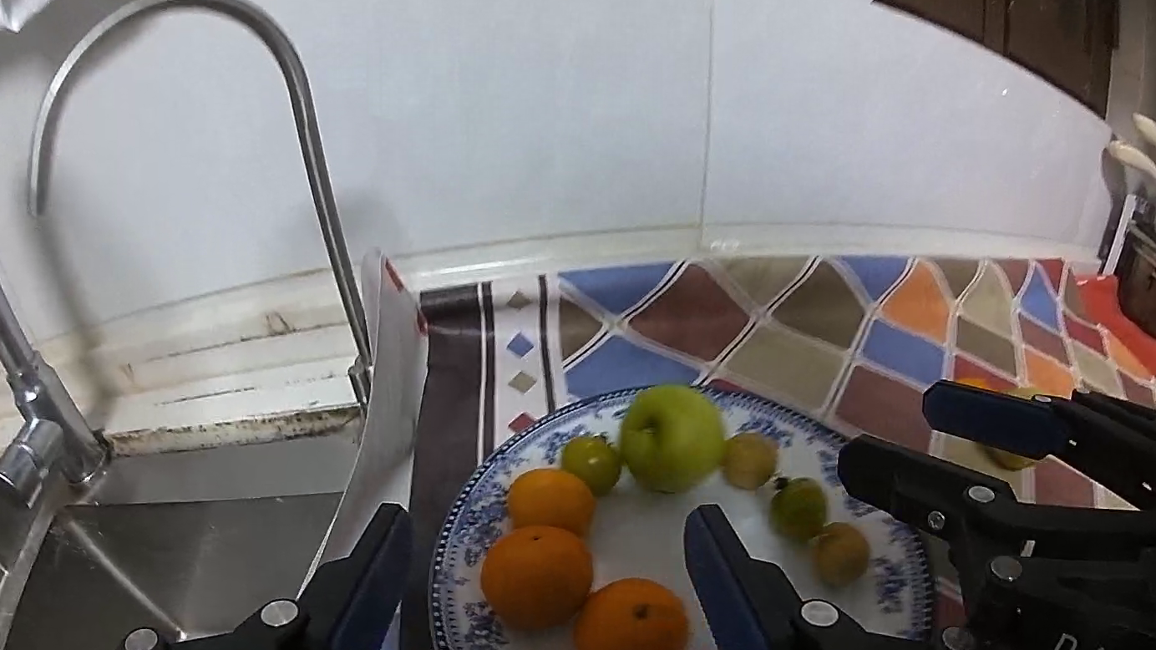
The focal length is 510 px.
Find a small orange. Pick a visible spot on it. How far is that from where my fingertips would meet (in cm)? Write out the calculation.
Where the fingertips would meet: pixel (547, 515), depth ~ 13.1 cm
Small orange: pixel (543, 498), depth ~ 20.5 cm
Forward = object depth - fingertip depth = 20.5 - 13.1 = 7.4 cm
Right of the fingertips ~ -0.2 cm
Down from the fingertips ~ 1.3 cm
Distance = sqrt(forward**2 + right**2 + down**2) = sqrt(7.4**2 + (-0.2)**2 + 1.3**2) = 7.5 cm
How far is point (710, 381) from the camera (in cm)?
30.2
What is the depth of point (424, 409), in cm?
28.8
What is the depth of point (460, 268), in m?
0.333
